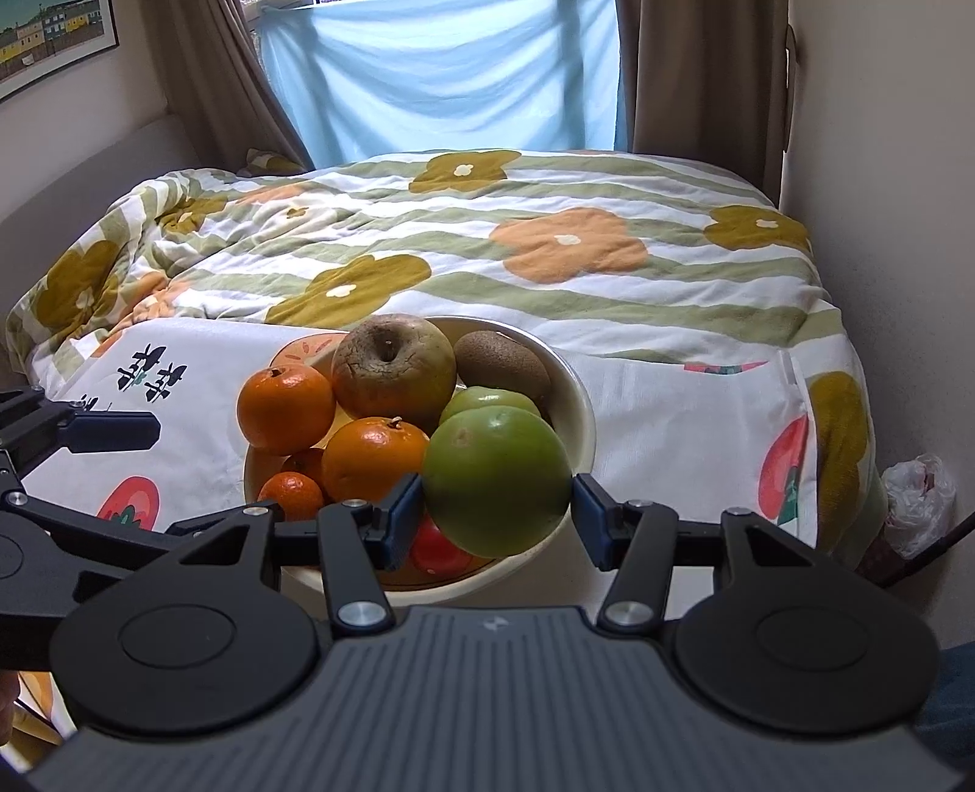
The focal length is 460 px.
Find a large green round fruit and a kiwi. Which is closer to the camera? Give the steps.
Large green round fruit: at (495, 466), depth ≈ 12.3 cm
Kiwi: at (489, 359), depth ≈ 25.8 cm
Comparison: 12.3 < 25.8
Closer to the camera: large green round fruit
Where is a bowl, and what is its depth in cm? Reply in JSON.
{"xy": [570, 410], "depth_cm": 24.7}
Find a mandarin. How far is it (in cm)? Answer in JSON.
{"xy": [364, 460], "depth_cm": 20.3}
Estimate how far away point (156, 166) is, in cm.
119.9
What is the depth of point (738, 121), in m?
1.044
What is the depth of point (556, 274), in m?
0.724
